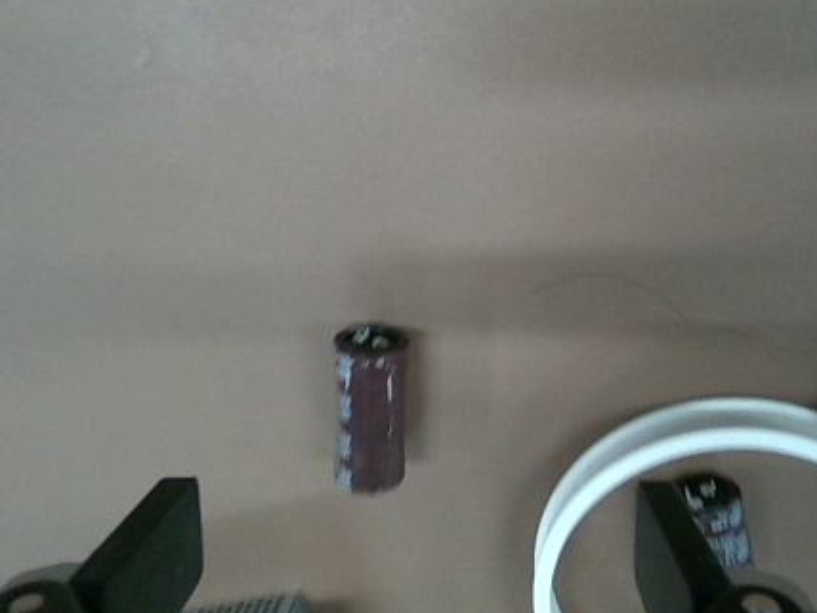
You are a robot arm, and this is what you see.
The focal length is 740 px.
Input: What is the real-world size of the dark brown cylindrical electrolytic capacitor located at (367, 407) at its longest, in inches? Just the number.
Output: 2.6
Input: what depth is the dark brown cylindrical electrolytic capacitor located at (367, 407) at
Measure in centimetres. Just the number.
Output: 28.3
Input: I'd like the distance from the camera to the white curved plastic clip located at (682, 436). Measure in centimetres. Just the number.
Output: 27.7
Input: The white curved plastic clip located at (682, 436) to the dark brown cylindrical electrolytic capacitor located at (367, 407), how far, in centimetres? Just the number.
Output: 11.9
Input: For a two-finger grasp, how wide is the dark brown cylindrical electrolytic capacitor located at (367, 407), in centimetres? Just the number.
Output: 2.6
